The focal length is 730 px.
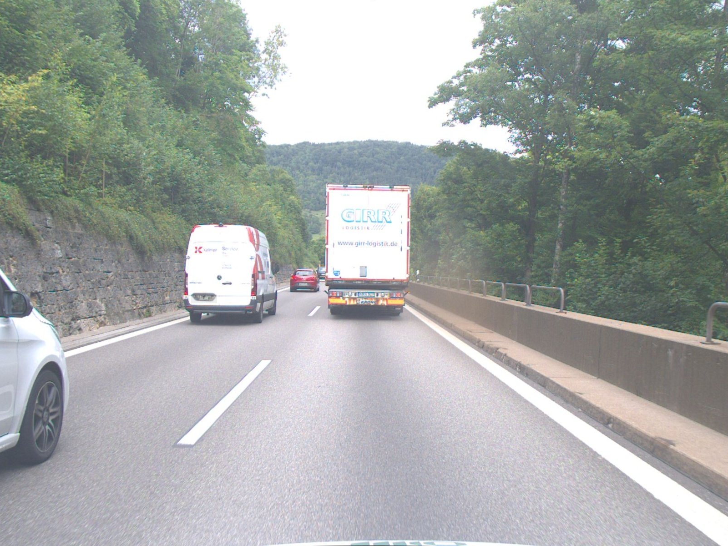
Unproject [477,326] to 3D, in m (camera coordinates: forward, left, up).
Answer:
(17.94, -2.77, -1.26)

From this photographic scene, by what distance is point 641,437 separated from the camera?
21.9 feet

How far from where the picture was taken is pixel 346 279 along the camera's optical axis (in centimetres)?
2145

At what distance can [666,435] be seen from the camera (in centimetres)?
624

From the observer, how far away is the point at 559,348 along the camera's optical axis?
39.2 feet

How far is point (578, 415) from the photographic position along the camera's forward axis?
25.3 feet

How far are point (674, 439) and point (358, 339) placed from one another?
33.7 feet

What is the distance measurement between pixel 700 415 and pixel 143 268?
58.3 feet

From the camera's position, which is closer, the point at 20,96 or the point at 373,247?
the point at 20,96

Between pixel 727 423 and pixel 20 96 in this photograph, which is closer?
pixel 727 423

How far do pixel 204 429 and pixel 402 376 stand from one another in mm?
4161

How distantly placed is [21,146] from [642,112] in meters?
22.4

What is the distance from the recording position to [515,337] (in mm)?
15233

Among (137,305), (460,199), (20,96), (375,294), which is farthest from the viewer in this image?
(460,199)

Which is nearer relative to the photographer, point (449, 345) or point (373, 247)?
point (449, 345)

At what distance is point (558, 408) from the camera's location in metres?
8.21

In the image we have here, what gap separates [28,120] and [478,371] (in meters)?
10.5

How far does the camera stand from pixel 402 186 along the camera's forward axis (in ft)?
70.9

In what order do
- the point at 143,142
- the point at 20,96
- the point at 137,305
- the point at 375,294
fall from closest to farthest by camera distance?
the point at 20,96 → the point at 137,305 → the point at 375,294 → the point at 143,142

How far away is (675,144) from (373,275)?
9358 mm

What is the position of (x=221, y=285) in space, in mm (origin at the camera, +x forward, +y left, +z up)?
(18490, 3572, -292)

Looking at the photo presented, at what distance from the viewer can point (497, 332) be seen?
16618 millimetres

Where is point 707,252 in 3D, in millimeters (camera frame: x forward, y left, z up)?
(24547, -11512, 641)
